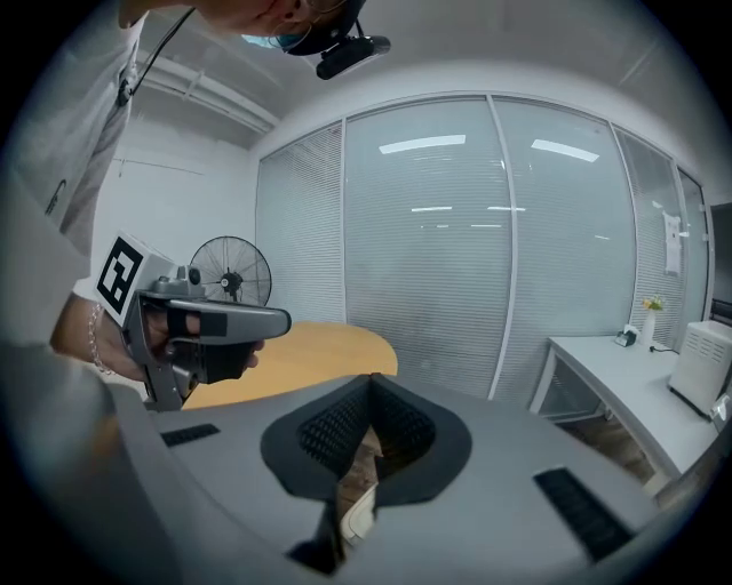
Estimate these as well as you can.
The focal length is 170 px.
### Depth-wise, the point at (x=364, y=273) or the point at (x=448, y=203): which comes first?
point at (x=448, y=203)

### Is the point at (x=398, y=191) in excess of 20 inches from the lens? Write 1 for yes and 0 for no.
1

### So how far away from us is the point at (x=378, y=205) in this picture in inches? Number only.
42.8

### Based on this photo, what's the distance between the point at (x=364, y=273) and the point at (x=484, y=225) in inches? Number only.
32.2

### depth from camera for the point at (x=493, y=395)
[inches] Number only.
37.7

